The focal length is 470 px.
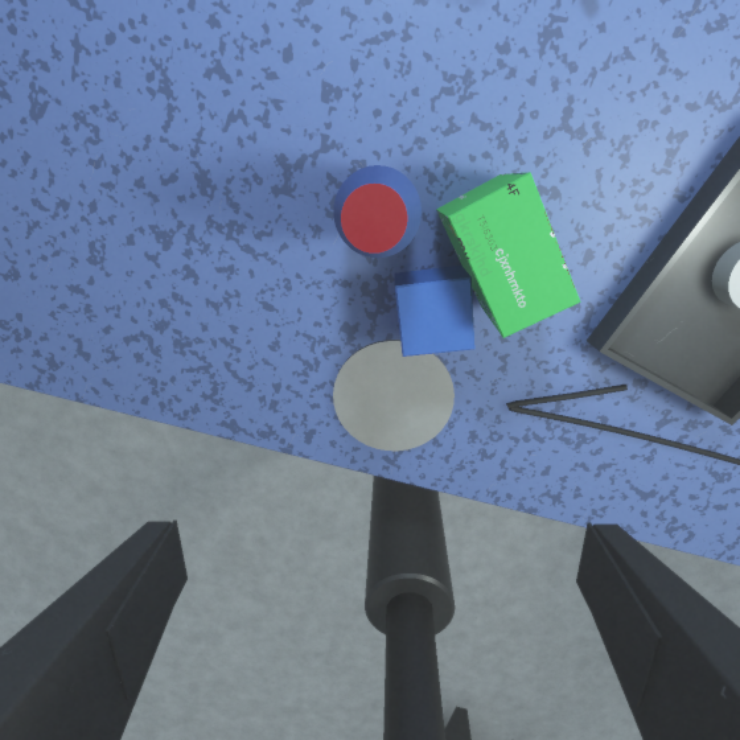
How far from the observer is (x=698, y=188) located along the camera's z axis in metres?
0.34

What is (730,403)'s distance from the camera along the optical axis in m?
0.38

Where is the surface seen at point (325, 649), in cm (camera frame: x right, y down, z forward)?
(-17.4, 109.8, 185.7)

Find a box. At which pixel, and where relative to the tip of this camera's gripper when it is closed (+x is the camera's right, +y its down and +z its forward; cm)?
(509, 251), offset (8.0, -10.5, 18.4)

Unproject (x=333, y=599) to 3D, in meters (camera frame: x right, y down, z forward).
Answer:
(-0.135, 0.853, 1.758)

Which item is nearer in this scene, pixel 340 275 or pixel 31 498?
pixel 340 275

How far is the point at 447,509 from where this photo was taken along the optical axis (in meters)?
1.59

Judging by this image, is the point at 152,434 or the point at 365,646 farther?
the point at 365,646

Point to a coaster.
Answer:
(393,397)

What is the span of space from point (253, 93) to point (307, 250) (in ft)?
0.36

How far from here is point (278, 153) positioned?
1.113 feet

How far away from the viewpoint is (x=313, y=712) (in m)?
2.00

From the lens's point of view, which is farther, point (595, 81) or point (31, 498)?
point (31, 498)

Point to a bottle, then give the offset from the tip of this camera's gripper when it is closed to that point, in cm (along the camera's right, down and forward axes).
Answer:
[377, 212], offset (0.1, -10.6, 11.8)

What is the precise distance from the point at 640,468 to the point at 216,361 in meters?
0.38

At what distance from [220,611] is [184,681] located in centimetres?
44.9

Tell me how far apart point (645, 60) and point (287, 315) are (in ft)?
0.99

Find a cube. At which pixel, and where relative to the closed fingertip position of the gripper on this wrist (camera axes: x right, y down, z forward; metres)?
[435, 311], offset (0.043, -0.076, 0.230)

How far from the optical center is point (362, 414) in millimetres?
408

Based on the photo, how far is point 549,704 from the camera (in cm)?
191.6

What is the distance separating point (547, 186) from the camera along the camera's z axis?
339 mm
